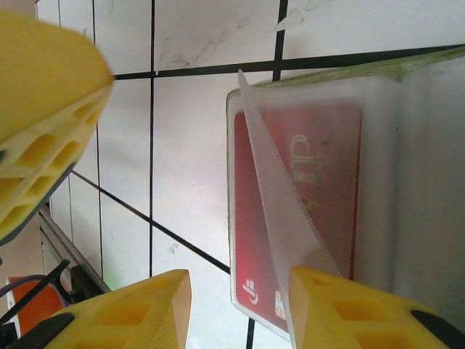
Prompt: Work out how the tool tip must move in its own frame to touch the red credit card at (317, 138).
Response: From the current fingertip position, the red credit card at (317, 138) is reached by moving 2.6 cm right, 4.1 cm up and 2.4 cm forward.

